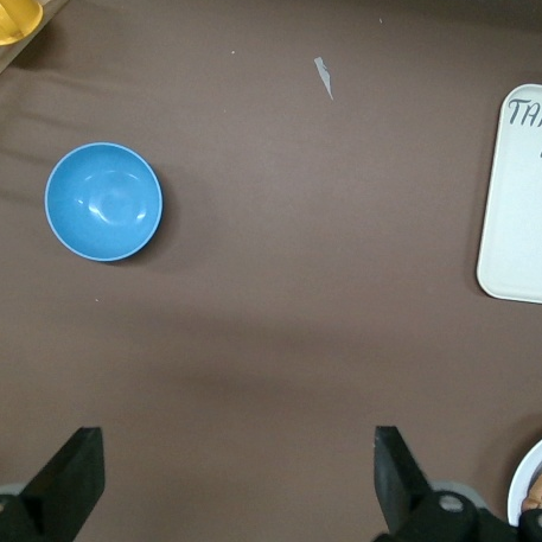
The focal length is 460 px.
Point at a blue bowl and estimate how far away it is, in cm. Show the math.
Position in the image: (103, 197)
Edge pixels: (103, 142), (103, 260)
Size in pixels = 260 - 142 = 118 px
Real size ~ 13.5 cm
Distance = focal length * real size / size in pixels = 460 * 13.5 / 118 = 52.6 cm
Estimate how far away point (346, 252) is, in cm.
57.4
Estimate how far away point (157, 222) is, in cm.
52.9
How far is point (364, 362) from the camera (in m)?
0.581
